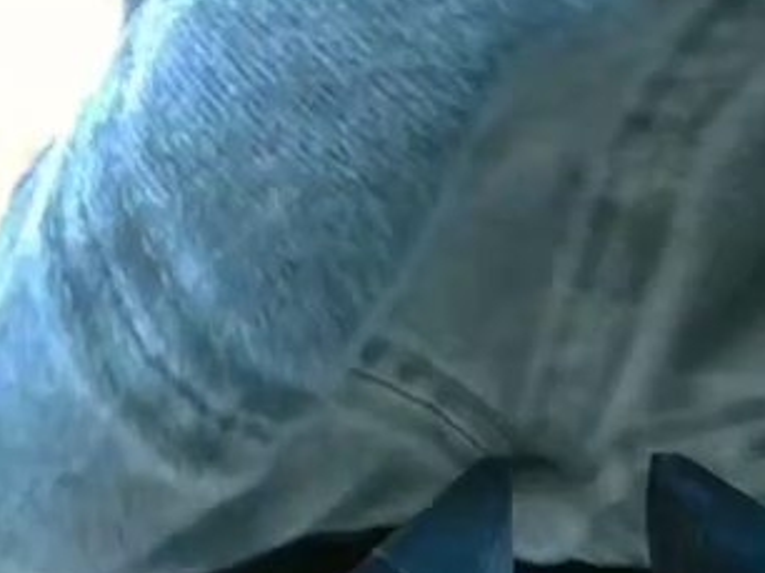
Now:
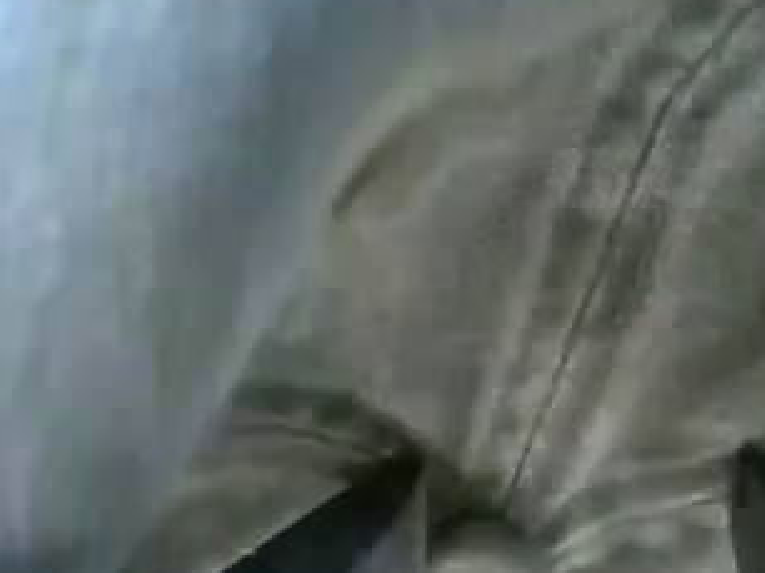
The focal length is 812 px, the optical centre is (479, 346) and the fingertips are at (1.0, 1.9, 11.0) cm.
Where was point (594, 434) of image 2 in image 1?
[622, 387]
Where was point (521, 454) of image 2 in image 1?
[565, 407]
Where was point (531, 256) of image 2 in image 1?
[572, 239]
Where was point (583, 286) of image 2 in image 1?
[613, 262]
